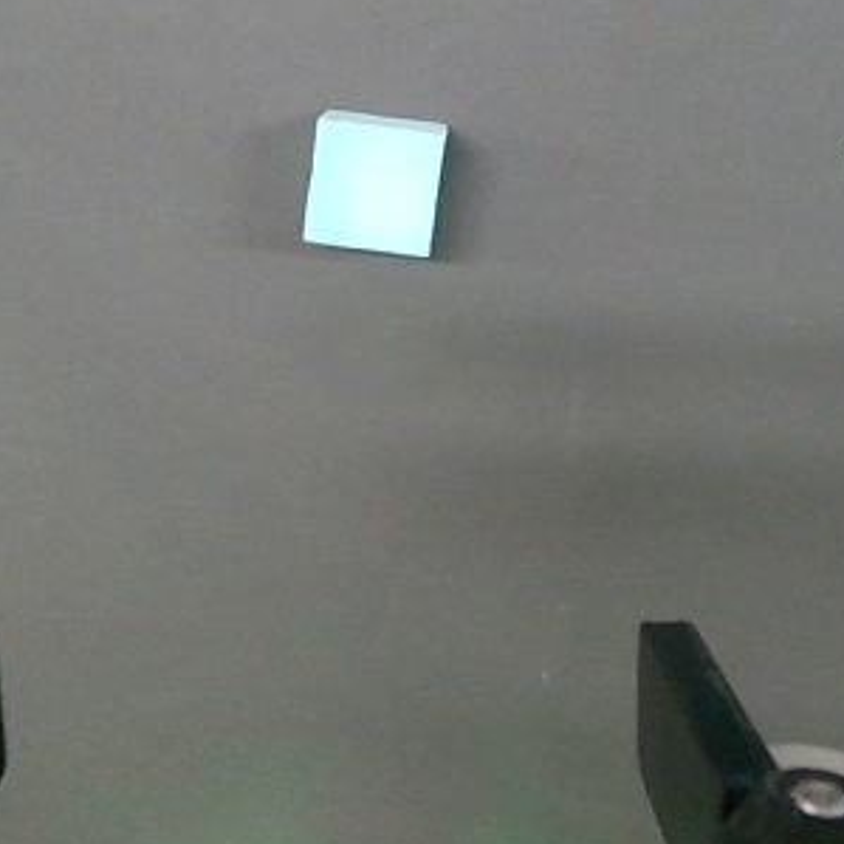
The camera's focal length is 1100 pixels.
Tell me if the blue block near (374, 184) would slide into a 100 mm opening without touching the sides. True or false?
true

Where along the depth axis is the blue block near (374, 184), counting from the camera, in millimetres? Tell me briefly.
About 508 mm.

